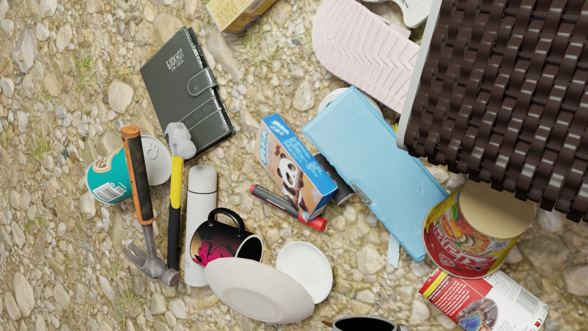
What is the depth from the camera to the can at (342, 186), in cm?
63.1
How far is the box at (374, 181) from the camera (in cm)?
55.4
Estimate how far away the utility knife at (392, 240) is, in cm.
58.8
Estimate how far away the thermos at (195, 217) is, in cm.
77.8
